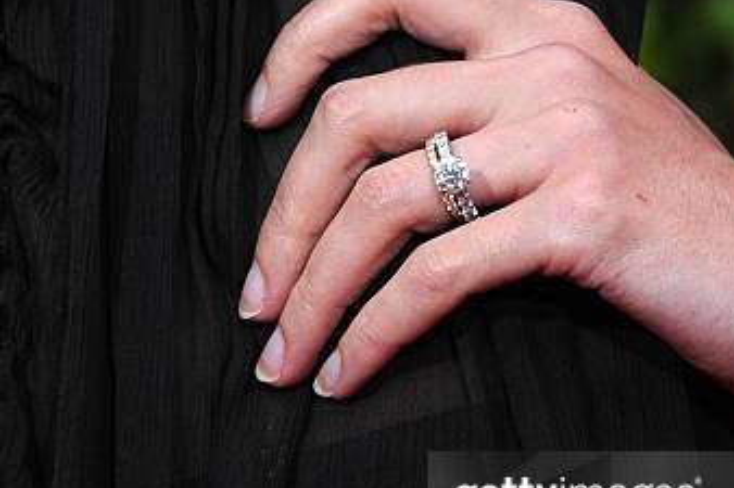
Question: Estimate how far from the lens the diamond ring is.
(A) 273 mm
(B) 446 mm
(C) 729 mm
Answer: C

Question: In this photo, does pixel x=266, y=22 lie less than 500 mm from the point the shot was taken from?
(A) No
(B) Yes
Answer: A

Question: i need the depth for pixel x=35, y=157
(A) 722 mm
(B) 1309 mm
(C) 220 mm
(D) 398 mm
Answer: A

Question: Pixel x=246, y=276 — depth?
(A) 1460 mm
(B) 1034 mm
(C) 732 mm
Answer: C

Question: For the log: distance between the diamond ring at pixel x=450, y=178 and pixel x=246, y=276?
(A) 38 mm
(B) 54 mm
(C) 75 mm
Answer: B

